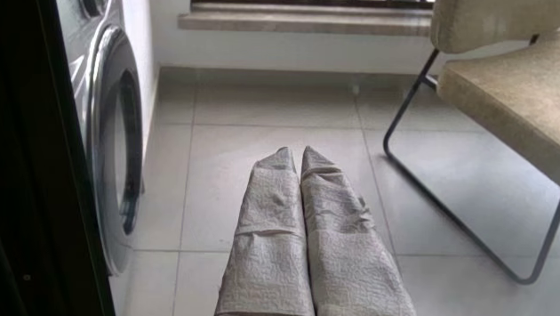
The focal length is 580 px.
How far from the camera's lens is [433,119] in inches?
79.36

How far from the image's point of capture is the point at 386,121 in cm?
202.9

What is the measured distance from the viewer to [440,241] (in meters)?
1.616

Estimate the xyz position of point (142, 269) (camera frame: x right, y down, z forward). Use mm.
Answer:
(-353, 288, 1449)

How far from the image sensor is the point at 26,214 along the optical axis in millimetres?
497

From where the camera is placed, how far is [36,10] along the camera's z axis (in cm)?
39.0

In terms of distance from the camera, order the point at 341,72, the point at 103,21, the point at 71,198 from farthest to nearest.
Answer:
the point at 341,72 > the point at 103,21 > the point at 71,198

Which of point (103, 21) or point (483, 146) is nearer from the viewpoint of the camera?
point (103, 21)

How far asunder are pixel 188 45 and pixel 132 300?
99.0cm

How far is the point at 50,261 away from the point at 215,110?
58.07 inches

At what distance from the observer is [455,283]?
4.939ft

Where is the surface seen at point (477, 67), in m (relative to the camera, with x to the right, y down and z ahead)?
(0.531, -0.239, 1.610)

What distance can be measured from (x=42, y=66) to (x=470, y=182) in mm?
1576

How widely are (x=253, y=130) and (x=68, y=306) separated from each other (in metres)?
1.377

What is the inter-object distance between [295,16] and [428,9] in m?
0.478

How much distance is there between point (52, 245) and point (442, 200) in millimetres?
1388

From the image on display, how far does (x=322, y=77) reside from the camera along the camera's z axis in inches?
84.49

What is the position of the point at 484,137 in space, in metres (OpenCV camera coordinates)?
(0.677, -0.061, 1.969)

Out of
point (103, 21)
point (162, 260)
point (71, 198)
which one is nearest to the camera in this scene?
point (71, 198)

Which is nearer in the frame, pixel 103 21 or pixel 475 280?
pixel 103 21

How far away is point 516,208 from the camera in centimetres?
172.4

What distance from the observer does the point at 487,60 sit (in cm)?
164.6
